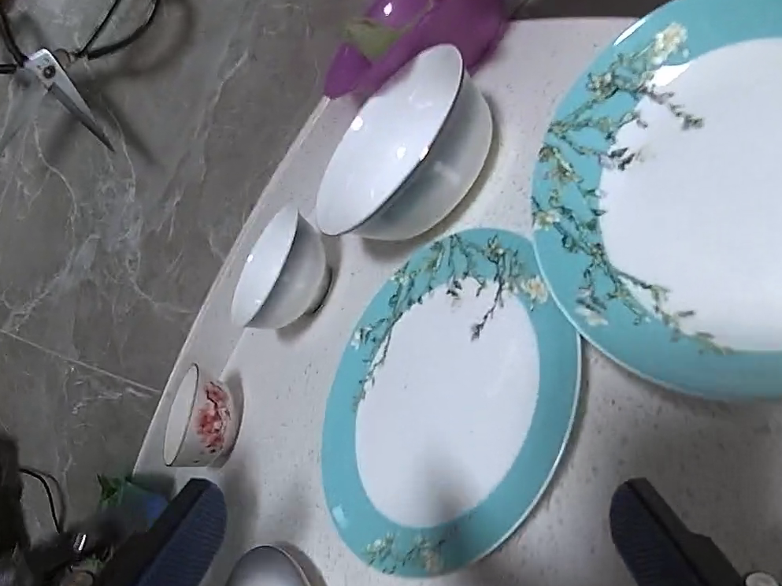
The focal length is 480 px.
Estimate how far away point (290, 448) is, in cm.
35.9
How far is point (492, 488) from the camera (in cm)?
19.7
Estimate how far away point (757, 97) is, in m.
0.151
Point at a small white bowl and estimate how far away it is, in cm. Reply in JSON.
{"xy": [284, 279], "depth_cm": 35.5}
